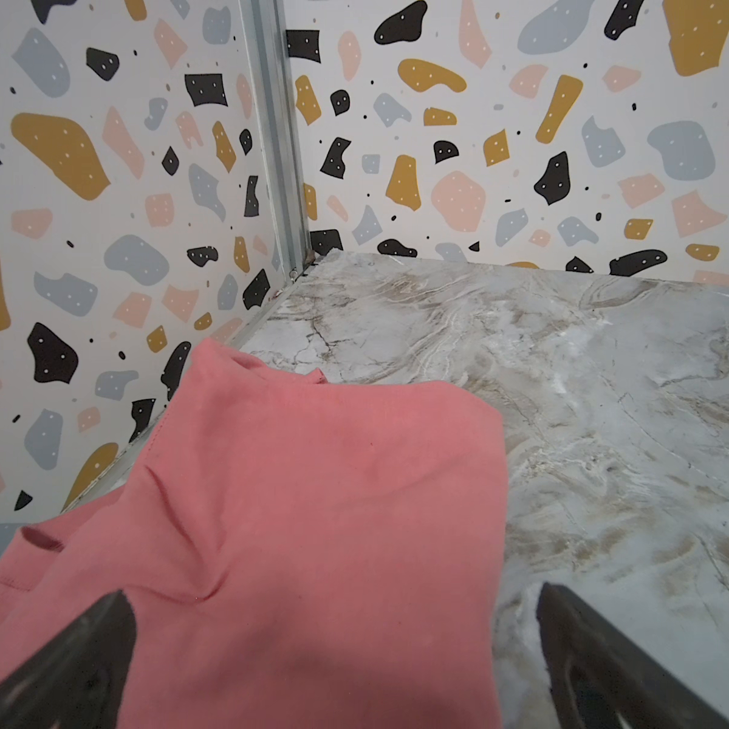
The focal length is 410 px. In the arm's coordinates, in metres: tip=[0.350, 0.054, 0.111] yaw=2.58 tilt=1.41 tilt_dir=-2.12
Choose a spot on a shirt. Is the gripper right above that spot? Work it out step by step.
Shirt: at (297, 505)
Going straight down, the gripper lands at: (348, 719)
Error right in the picture ≈ -0.021 m
Error up in the picture ≈ 0.081 m
Picture right, in the arm's axes = (cos(yaw), sin(yaw)) = (cos(2.58), sin(2.58)) = (-0.846, 0.533)
Picture up, in the arm's axes = (-sin(yaw), cos(yaw)) = (-0.533, -0.846)
Move = error right × picture right + error up × picture up = -0.021 × (-0.846, 0.533) + 0.081 × (-0.533, -0.846) = (-0.025, -0.080) m
Target = tip + move = (0.350, 0.054) + (-0.025, -0.080) = (0.325, -0.026) m
Length of the move = √((-0.025)² + (-0.080)²) = 0.084 m
Lined up (within 0.02 m)? 0.084 ≥ 0.02, so no
